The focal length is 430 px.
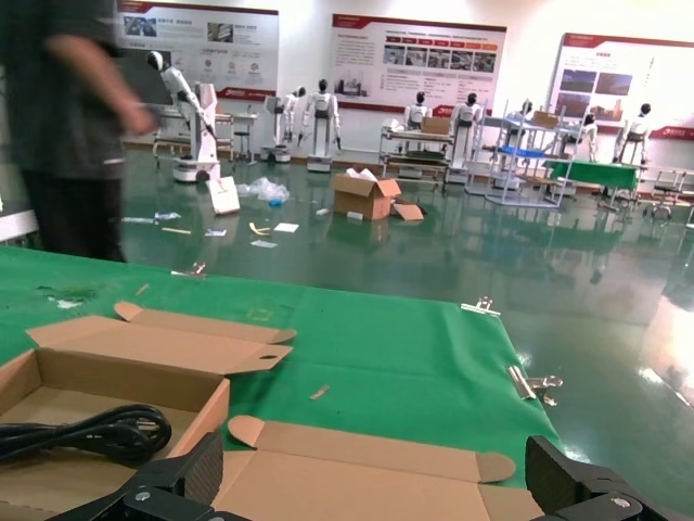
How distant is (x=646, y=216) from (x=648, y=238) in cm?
111.5

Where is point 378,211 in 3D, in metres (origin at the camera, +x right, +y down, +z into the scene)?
(0.316, -0.556, 4.541)

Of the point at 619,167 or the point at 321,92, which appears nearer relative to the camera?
the point at 619,167

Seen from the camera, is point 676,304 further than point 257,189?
No

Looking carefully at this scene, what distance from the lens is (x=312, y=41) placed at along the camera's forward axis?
19.660 feet

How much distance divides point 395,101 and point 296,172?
1.79 metres

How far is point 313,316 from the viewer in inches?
30.27

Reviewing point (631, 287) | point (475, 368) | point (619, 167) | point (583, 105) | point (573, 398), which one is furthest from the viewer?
point (583, 105)

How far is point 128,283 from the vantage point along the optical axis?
819mm

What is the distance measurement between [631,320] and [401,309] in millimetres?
2603

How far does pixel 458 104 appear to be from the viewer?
5.99 meters

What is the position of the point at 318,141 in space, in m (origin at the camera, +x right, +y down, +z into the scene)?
(-0.461, -1.806, 6.313)

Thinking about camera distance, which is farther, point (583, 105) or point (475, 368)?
point (583, 105)

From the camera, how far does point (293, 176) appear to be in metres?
6.23

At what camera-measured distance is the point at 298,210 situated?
4730mm

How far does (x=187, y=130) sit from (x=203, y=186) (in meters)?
1.36

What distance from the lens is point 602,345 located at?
239.1cm

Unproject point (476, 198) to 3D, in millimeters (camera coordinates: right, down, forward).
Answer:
(1744, -894, 5821)

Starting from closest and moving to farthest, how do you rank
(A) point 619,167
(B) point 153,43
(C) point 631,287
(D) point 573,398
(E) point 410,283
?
1. (D) point 573,398
2. (E) point 410,283
3. (C) point 631,287
4. (A) point 619,167
5. (B) point 153,43

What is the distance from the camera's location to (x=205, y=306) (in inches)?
30.00

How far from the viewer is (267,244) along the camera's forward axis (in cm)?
353.8

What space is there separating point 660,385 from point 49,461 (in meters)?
2.46

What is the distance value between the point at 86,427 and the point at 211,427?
0.390 ft
